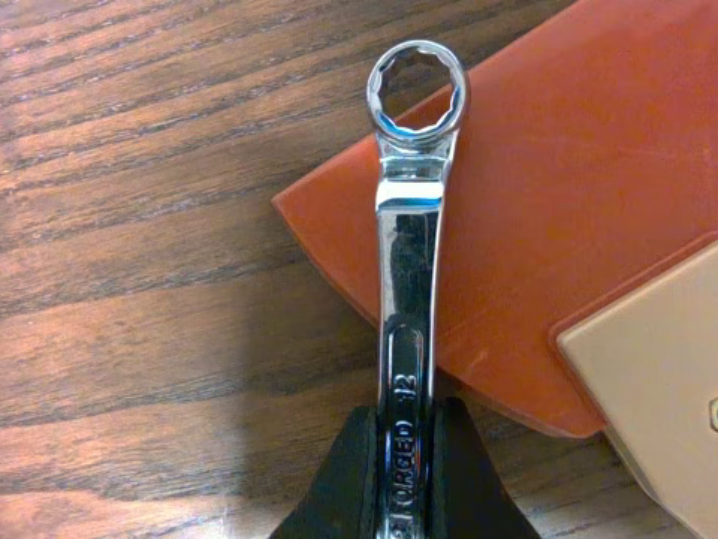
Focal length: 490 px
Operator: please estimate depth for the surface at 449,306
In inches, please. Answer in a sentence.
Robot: Along the camera's viewing axis, the surface at 449,306 is 3.5 inches out.
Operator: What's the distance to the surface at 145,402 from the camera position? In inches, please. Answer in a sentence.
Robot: The surface at 145,402 sits 4.2 inches from the camera.
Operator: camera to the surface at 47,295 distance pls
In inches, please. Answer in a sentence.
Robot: The image puts the surface at 47,295 at a depth of 4.3 inches.
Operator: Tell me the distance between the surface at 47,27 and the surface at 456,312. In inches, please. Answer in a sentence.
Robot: The Euclidean distance from the surface at 47,27 to the surface at 456,312 measures 4.3 inches.
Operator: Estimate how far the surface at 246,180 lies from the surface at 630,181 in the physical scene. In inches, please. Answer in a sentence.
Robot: The vector from the surface at 630,181 to the surface at 246,180 has a length of 3.0 inches.
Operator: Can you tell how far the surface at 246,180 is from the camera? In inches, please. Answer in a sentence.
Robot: The surface at 246,180 sits 4.1 inches from the camera.
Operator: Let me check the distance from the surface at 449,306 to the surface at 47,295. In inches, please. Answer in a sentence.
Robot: The surface at 449,306 and the surface at 47,295 are 3.5 inches apart.
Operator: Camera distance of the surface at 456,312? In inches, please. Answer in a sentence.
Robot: The surface at 456,312 has a depth from the camera of 3.5 inches.
